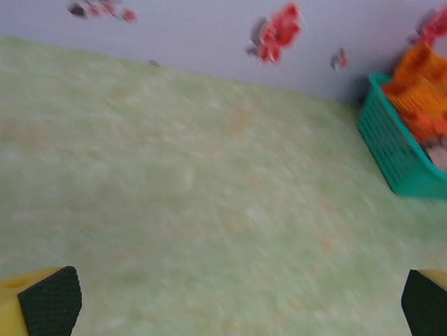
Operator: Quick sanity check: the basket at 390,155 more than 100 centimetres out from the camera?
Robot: No.
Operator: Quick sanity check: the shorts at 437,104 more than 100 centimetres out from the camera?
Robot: No.
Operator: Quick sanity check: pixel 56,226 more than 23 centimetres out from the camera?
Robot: Yes.
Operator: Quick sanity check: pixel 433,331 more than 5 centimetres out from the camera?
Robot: Yes.
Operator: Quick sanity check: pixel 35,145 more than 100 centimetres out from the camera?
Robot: No.
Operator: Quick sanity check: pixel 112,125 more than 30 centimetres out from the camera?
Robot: Yes.
